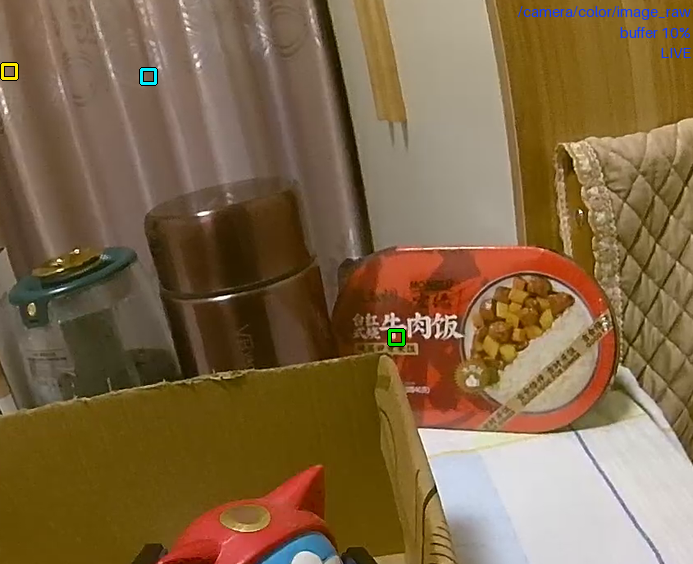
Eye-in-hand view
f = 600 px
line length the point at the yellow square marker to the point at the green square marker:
113.5 cm
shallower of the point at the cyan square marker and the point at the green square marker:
the point at the green square marker
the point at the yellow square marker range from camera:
113.5 cm
